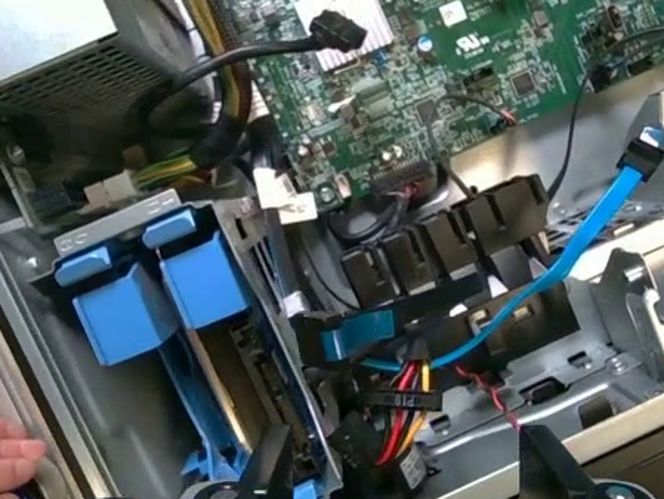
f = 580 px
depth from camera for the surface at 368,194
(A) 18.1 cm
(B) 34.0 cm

B

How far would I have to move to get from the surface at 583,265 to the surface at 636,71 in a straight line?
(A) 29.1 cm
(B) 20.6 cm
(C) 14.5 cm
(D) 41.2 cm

C

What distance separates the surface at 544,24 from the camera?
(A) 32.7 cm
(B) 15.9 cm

A

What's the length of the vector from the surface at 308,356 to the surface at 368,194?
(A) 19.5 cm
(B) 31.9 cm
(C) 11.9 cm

A

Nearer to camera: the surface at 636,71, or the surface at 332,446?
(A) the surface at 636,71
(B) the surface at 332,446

B

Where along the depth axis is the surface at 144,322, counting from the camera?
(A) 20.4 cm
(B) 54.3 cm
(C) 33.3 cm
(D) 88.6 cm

A

